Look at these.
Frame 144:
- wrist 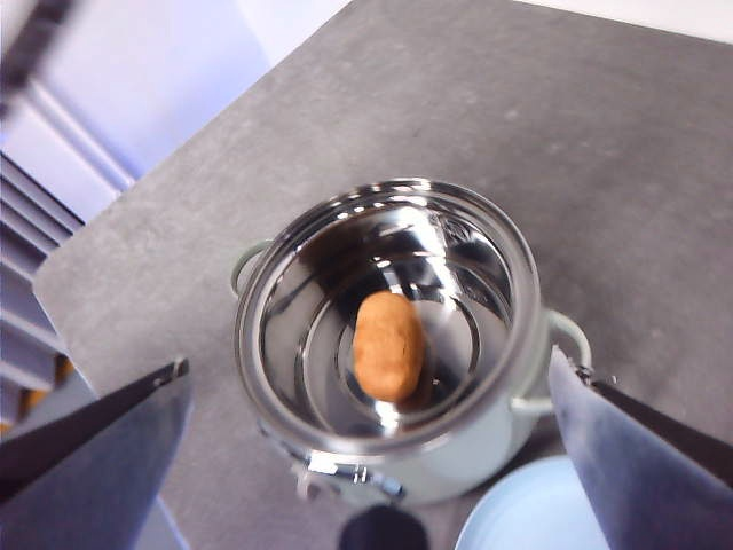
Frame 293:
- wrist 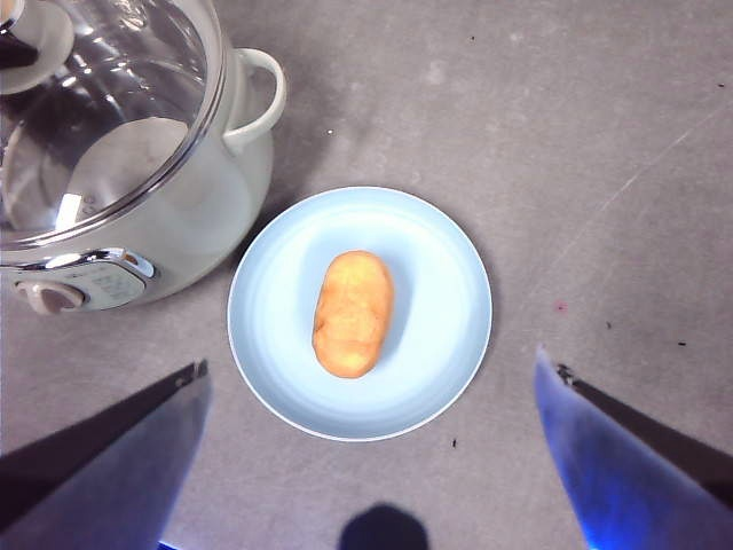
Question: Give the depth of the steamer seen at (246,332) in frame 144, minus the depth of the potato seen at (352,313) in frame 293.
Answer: 5.6 centimeters.

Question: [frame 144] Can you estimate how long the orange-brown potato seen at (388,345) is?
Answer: 9.0 centimeters.

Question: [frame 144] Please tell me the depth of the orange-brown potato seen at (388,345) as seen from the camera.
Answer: 39.9 centimeters.

